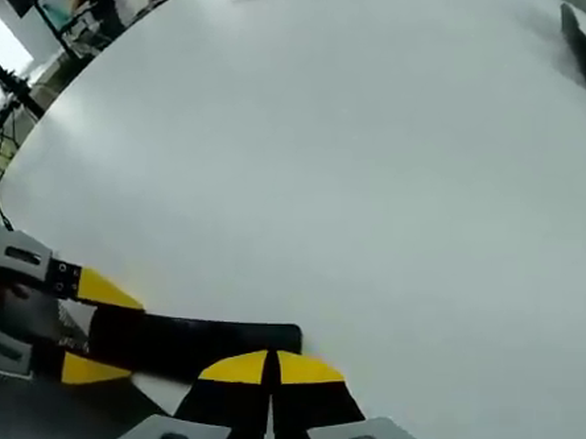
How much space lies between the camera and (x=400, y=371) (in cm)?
12.0

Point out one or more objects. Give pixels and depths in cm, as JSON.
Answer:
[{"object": "remote", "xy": [190, 344], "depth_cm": 13.9}]

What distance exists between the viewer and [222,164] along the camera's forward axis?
0.210 m

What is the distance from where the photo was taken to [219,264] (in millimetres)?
170

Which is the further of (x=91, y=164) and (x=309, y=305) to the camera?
(x=91, y=164)

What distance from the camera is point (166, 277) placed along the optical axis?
0.570 feet

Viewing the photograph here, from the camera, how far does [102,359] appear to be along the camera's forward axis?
0.136 metres

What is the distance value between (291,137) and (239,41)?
0.719ft

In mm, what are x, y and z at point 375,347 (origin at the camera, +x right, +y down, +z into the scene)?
(44, 66, 129)

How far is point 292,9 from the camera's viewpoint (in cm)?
33.8

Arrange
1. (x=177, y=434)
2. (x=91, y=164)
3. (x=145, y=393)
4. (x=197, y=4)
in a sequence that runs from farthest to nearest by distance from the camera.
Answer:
(x=197, y=4) → (x=91, y=164) → (x=145, y=393) → (x=177, y=434)

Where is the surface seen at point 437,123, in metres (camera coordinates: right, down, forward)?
(0.112, -0.073, 0.184)

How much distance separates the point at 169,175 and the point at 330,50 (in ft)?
0.682

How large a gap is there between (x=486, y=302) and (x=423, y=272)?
44mm

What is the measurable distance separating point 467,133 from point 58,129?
62.6cm

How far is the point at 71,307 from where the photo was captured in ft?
0.566

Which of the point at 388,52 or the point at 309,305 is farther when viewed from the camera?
the point at 388,52

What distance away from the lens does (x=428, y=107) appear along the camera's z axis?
0.192 meters
